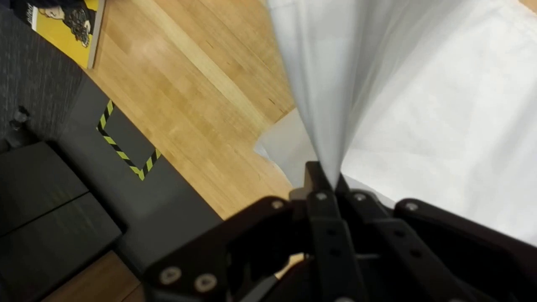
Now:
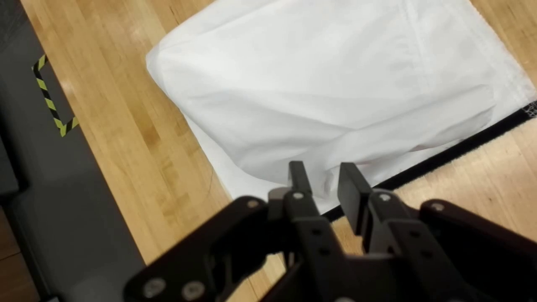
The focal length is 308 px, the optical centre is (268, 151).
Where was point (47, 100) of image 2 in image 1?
[119, 153]
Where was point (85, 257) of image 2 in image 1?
hidden
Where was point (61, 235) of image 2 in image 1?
hidden
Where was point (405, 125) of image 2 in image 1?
out of view
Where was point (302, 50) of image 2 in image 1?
[450, 149]
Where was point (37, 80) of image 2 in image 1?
[105, 138]
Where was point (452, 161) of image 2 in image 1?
out of view
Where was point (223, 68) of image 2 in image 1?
[371, 175]
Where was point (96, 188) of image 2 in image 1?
[186, 216]
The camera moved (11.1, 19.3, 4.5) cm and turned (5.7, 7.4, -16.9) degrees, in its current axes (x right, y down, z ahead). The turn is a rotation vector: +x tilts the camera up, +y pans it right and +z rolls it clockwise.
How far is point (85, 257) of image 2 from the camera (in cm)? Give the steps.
Same point in image 1: hidden, so can't triangulate
Depth ≈ 201.5 cm
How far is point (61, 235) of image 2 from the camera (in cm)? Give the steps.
Same point in image 1: hidden, so can't triangulate
Depth ≈ 206.7 cm
